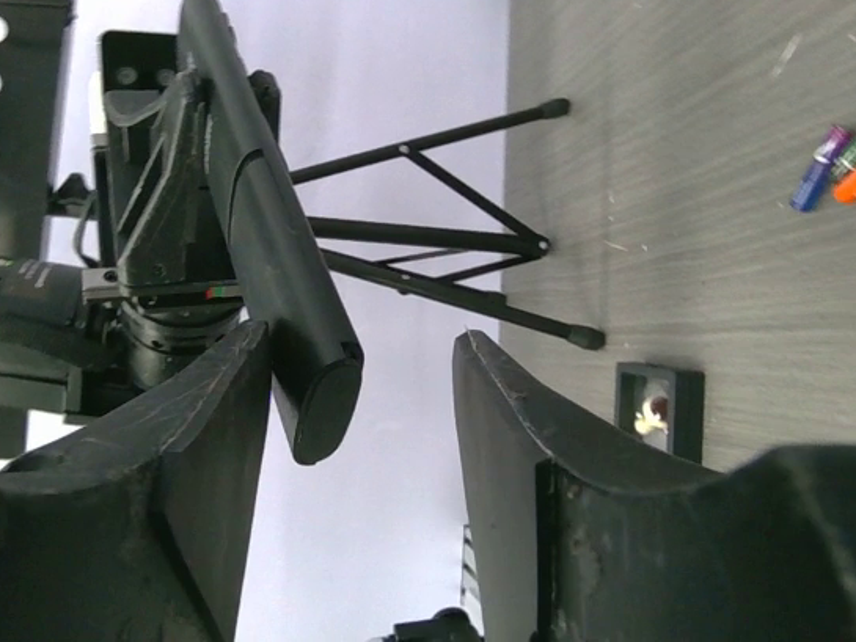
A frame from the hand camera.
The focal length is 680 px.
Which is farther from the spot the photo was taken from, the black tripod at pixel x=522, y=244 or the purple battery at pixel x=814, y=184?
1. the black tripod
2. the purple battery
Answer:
1.
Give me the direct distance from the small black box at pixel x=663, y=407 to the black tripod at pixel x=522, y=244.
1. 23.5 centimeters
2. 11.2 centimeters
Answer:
1.
